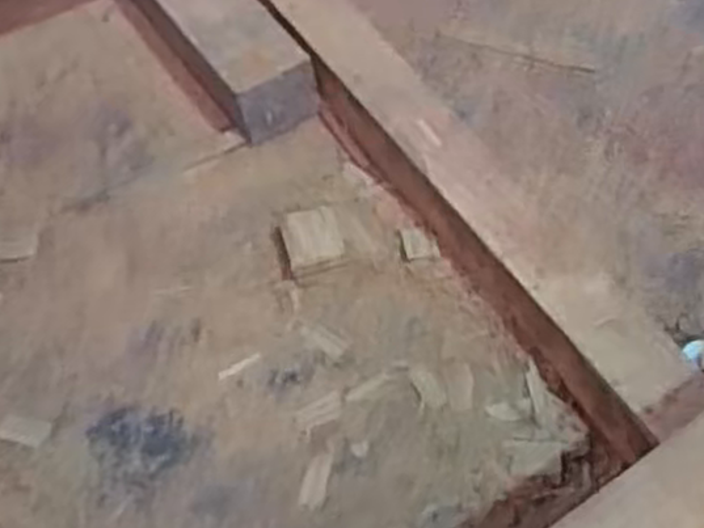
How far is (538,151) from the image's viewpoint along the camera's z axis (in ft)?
3.922

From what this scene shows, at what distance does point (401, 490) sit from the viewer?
38.11 inches

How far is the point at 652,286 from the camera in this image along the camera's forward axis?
1.072m

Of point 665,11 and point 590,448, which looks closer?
point 590,448

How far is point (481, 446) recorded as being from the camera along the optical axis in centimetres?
98.5

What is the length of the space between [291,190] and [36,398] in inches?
13.49

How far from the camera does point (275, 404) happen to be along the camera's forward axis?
1.044 m

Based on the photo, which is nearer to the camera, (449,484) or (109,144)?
(449,484)

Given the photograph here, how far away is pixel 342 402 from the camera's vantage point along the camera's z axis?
103.4 cm

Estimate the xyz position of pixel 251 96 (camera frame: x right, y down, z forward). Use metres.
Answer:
(-0.111, -0.192, 1.194)

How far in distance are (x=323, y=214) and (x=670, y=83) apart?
48.3cm

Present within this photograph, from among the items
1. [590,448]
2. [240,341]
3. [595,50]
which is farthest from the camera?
[595,50]

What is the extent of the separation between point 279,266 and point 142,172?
233 millimetres

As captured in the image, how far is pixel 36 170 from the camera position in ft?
4.159

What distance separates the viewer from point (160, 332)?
1.115m

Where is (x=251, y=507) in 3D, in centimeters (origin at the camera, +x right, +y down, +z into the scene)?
(-9.0, 22.8, 98.5)

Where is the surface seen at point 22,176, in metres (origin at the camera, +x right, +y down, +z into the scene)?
(-0.375, -0.103, 1.267)

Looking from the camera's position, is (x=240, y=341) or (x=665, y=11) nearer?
(x=240, y=341)

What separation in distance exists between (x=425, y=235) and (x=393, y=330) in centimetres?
11.8

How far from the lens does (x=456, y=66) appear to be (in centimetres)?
128.5

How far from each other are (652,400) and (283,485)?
1.173ft

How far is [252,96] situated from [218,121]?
7.9 centimetres

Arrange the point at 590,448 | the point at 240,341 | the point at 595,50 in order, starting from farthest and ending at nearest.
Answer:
the point at 595,50
the point at 240,341
the point at 590,448
